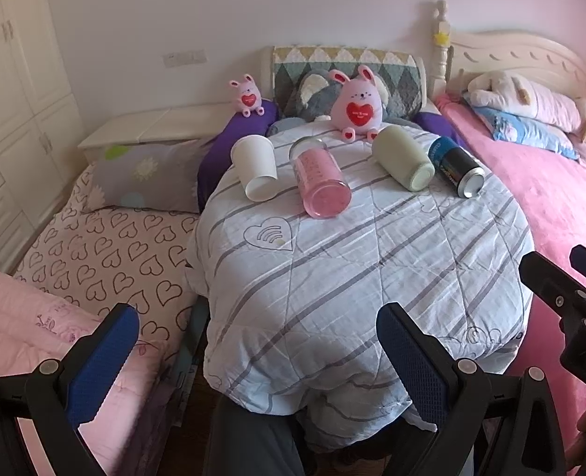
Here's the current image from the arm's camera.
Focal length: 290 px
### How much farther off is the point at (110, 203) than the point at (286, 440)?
The difference in camera distance, the point at (110, 203) minus the point at (286, 440), is 27.8 inches.

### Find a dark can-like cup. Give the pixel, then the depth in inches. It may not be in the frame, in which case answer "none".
(456, 166), 16.7 inches

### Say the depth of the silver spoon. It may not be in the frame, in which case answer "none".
none

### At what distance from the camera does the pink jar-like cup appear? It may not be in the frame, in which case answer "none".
The depth of the pink jar-like cup is 14.5 inches.

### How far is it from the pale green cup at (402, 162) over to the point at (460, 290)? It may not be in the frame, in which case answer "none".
The pale green cup at (402, 162) and the point at (460, 290) are 8.8 inches apart.

